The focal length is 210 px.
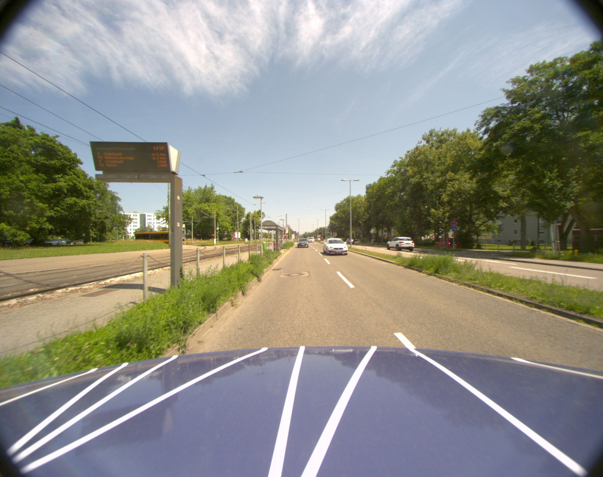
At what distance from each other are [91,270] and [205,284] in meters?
8.65

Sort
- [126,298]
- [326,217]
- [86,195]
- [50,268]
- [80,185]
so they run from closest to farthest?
[126,298], [50,268], [80,185], [86,195], [326,217]

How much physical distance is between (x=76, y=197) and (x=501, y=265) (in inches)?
2080

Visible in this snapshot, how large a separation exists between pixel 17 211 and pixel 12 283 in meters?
25.5

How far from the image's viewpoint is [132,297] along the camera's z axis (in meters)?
5.04

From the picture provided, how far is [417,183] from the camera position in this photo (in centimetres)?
3370

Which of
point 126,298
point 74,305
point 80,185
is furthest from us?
point 80,185

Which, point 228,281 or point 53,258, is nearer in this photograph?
point 228,281

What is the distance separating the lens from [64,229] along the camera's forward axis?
38828mm

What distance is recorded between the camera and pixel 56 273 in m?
9.18

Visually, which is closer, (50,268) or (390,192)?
(50,268)

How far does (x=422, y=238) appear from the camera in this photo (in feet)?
129

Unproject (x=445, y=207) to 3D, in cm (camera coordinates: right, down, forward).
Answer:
(1734, -407, 2572)

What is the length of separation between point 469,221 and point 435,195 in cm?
585

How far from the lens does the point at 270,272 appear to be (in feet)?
35.3

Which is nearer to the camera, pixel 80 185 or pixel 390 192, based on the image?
pixel 80 185

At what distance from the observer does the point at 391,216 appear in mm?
44509

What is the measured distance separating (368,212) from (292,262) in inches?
1943

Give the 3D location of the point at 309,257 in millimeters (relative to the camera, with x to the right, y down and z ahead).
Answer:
(534, 1340, 17639)

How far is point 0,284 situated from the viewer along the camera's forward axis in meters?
7.19

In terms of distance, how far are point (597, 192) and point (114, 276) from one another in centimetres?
3255

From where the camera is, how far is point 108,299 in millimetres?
4860

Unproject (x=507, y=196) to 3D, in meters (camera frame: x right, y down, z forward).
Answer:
(23.93, -5.21, 24.74)
